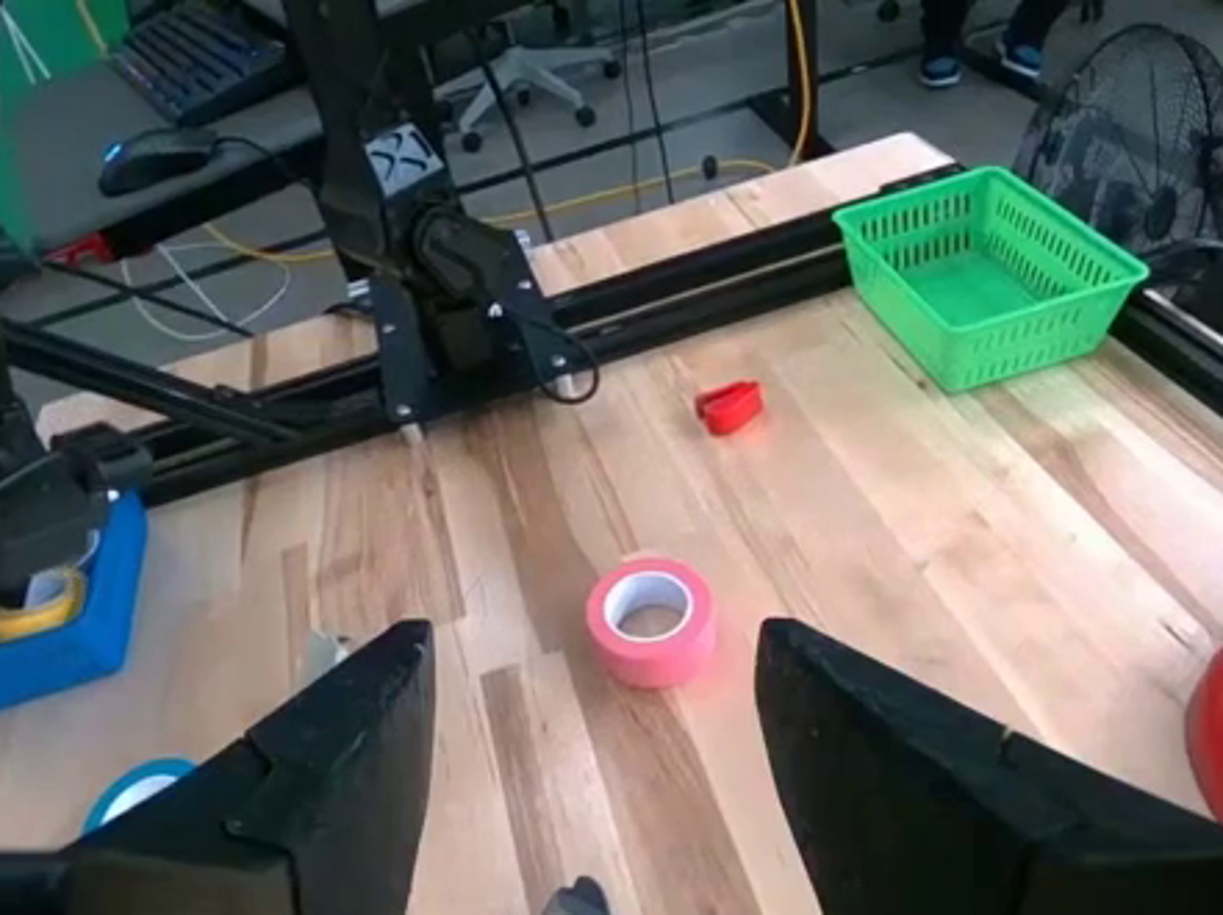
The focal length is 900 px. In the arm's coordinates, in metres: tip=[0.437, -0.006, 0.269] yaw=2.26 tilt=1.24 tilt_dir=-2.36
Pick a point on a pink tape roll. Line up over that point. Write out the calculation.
Pink tape roll: pixel (658, 661)
Where the gripper would land: below the image
Offset right in the image: about -0.014 m
Offset up in the image: about 0.199 m
Image right, in the arm's axes = (cos(yaw), sin(yaw)) = (cos(2.26), sin(2.26)) = (-0.636, 0.772)
Image up, in the arm's axes = (-sin(yaw), cos(yaw)) = (-0.772, -0.636)
Move = offset right * image right + offset up * image up = -0.014 * (-0.636, 0.772) + 0.199 * (-0.772, -0.636) = (-0.145, -0.137) m
New position = tip + move = (0.437, -0.006) + (-0.145, -0.137) = (0.292, -0.143) m
Length of the move = sqrt((-0.145)^2 + (-0.137)^2) = 0.199 m
Lined up already (within 0.02 m)? 0.199 >= 0.02, so no
